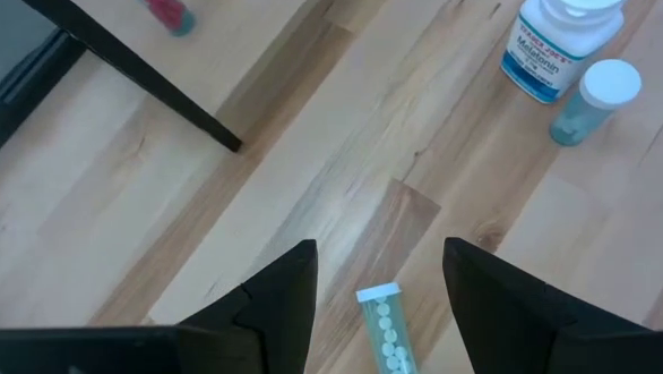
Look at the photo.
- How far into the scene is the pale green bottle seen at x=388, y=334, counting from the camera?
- 21.2 centimetres.
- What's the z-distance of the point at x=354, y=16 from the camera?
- 30.5 centimetres.
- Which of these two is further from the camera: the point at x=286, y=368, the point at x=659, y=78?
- The point at x=659, y=78.
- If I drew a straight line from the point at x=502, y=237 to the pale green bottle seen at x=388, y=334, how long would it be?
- 9.7 centimetres.
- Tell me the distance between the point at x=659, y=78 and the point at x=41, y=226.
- 48.3 centimetres.
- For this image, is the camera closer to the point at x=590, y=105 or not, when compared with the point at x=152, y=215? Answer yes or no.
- Yes.
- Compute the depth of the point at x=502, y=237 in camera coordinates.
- 23.2 centimetres.
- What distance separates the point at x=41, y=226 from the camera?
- 31.4 centimetres.
